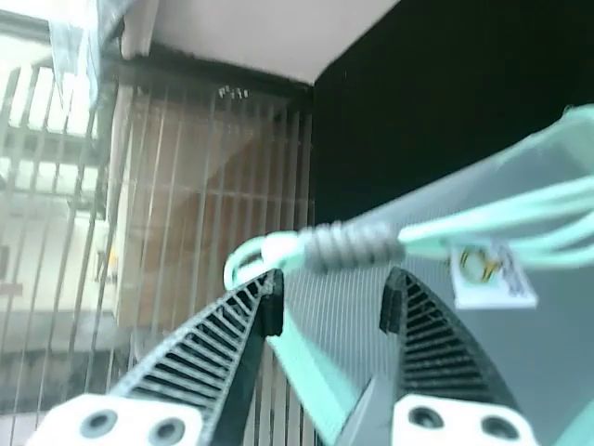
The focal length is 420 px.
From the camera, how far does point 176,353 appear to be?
0.10 m

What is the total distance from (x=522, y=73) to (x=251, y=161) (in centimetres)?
36.9

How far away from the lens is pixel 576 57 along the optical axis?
0.30 metres

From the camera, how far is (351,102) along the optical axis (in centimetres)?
64.4

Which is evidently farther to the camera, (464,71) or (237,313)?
(464,71)

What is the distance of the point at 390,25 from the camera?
545mm

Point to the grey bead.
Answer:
(343, 243)

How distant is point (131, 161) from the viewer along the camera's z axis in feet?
1.74

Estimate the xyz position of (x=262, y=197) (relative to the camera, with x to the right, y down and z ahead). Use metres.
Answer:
(-0.047, -0.030, 0.609)

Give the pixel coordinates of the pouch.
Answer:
(520, 205)

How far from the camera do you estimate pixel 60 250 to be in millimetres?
501

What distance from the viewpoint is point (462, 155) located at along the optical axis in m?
0.41

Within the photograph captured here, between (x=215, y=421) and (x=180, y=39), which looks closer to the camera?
(x=215, y=421)

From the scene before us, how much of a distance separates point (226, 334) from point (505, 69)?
362 millimetres

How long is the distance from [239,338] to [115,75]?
1.777 feet

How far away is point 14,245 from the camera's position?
483mm

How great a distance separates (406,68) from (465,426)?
496 mm

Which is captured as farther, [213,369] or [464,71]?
[464,71]

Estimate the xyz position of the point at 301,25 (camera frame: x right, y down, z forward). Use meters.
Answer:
(0.009, -0.263, 0.578)
